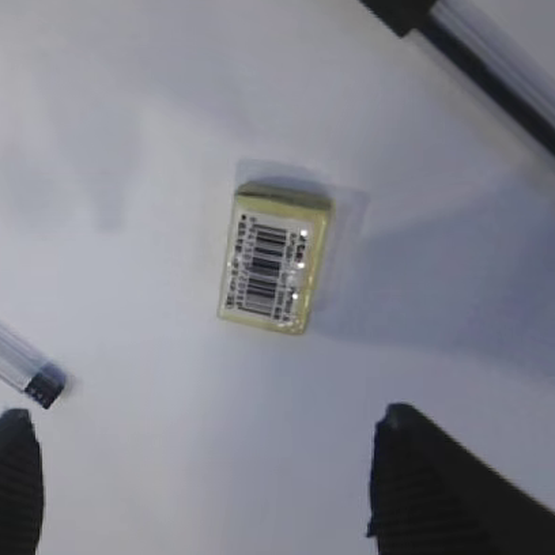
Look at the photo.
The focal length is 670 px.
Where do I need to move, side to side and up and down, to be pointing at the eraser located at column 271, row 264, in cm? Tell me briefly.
Correction is 1.7 centimetres right and 1.4 centimetres up.
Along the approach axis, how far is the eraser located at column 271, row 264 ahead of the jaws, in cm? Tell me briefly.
The eraser located at column 271, row 264: 4.2 centimetres.
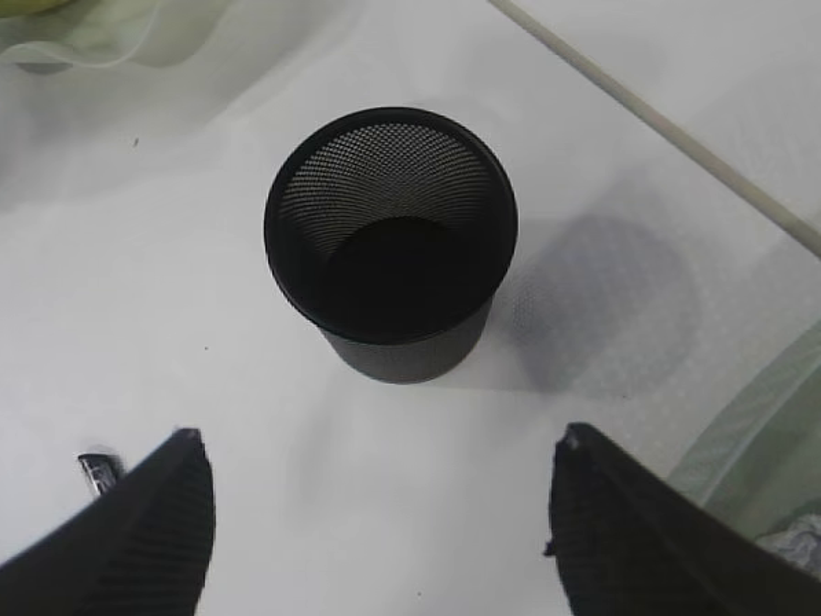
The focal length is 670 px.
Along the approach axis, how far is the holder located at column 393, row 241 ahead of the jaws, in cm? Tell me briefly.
The holder: 20.4 centimetres.
